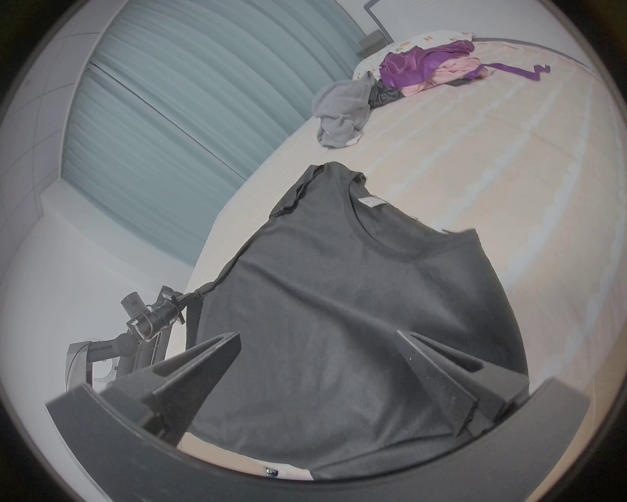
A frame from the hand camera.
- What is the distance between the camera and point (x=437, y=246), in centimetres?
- About 12.5 centimetres.
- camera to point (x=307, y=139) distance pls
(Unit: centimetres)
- The camera is 63.6 centimetres from point (x=307, y=139).
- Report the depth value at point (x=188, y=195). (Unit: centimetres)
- I'd estimate 149.6 centimetres.
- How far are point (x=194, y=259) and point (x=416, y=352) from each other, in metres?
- approx 2.725 metres
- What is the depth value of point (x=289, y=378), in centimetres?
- The camera is 15.2 centimetres from point (x=289, y=378).
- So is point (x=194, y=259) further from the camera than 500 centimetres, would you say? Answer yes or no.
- no
